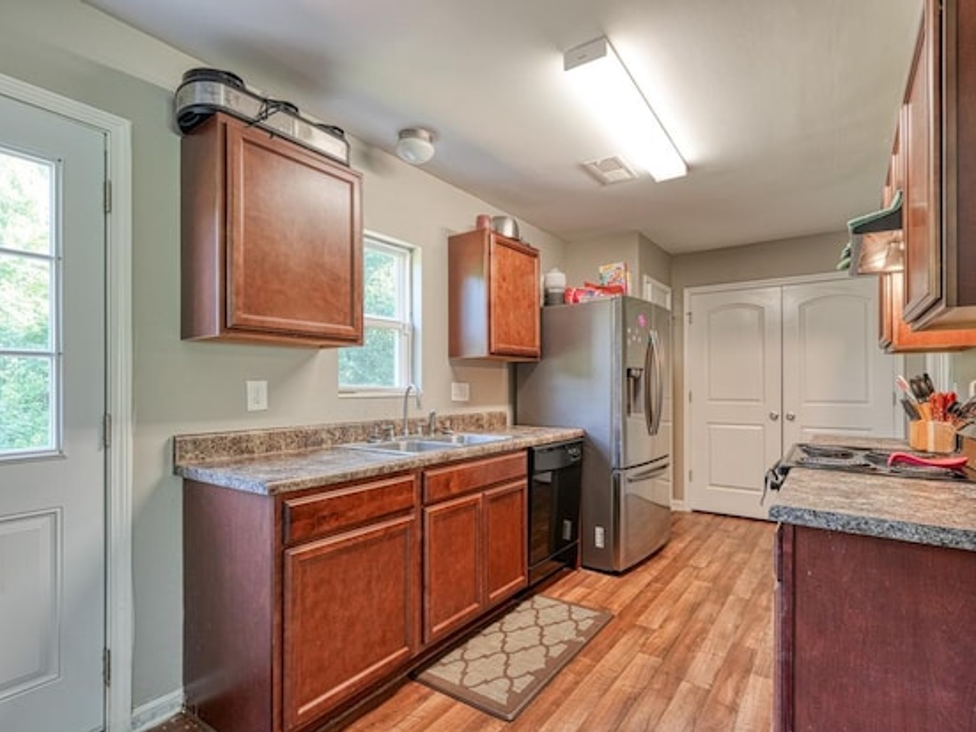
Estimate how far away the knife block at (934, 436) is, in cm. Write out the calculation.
Endpoints: (907, 436), (955, 436)
Physical size ≈ 19.7 cm
Size in pixels = 955 - 907 = 48 px
Focal length ≈ 520 px
Distance from the camera = focal length * physical size / size in pixels = 520 * 19.7 / 48 = 213.4 cm
